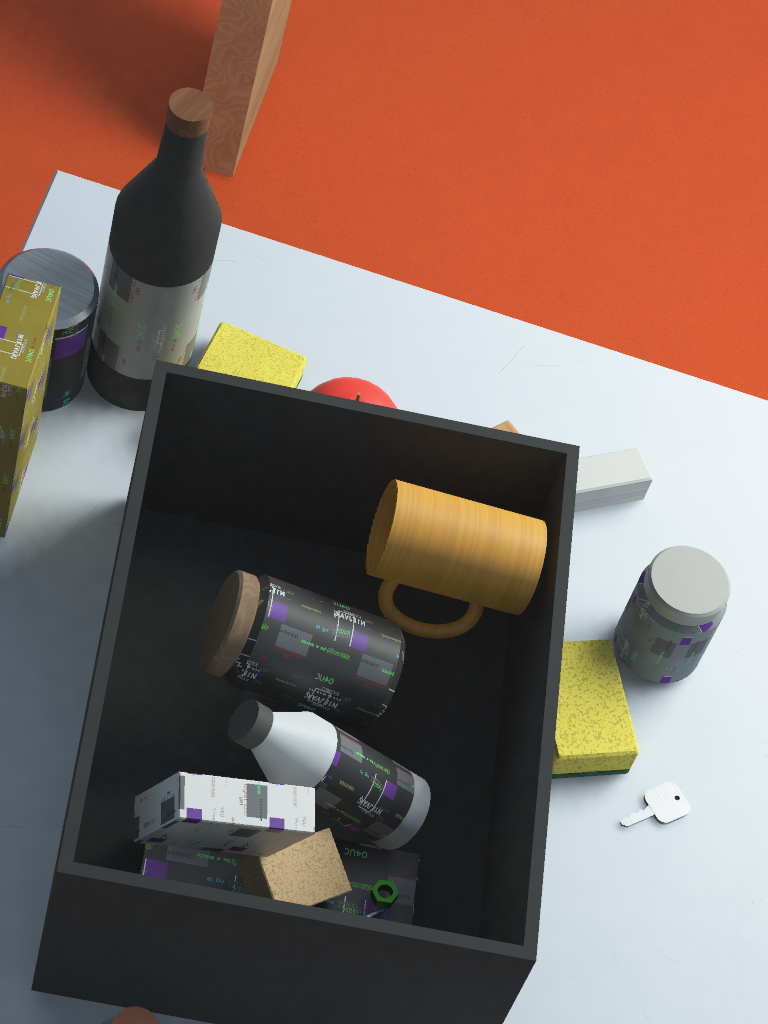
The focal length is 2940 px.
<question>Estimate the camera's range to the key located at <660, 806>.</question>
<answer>2.09 meters.</answer>
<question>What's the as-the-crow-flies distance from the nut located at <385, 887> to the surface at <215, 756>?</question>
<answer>0.17 meters.</answer>
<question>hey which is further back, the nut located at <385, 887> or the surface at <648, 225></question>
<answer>The surface at <648, 225>.</answer>
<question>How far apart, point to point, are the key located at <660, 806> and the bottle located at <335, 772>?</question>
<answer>0.29 meters.</answer>
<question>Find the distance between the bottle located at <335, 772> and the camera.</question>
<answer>1.92 meters.</answer>
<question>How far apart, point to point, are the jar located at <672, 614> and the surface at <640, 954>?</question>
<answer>0.24 meters.</answer>
